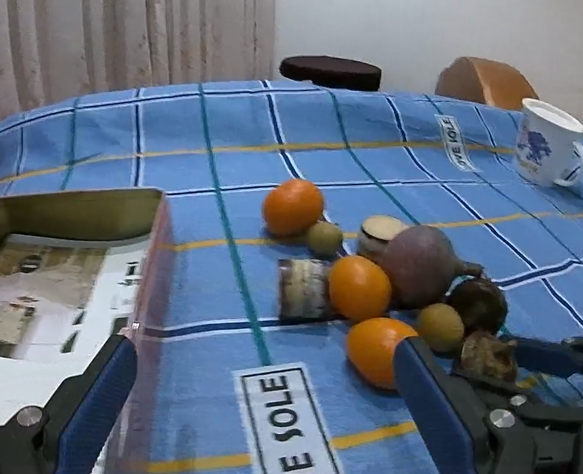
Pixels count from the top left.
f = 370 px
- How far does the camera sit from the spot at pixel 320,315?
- 20.3cm.
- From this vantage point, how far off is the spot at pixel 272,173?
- 36.0cm.
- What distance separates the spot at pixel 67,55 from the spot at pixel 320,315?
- 124.5cm.
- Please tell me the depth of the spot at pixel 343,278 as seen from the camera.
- 20.1cm.
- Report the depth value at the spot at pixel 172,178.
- 34.0cm.
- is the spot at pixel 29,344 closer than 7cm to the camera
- No.
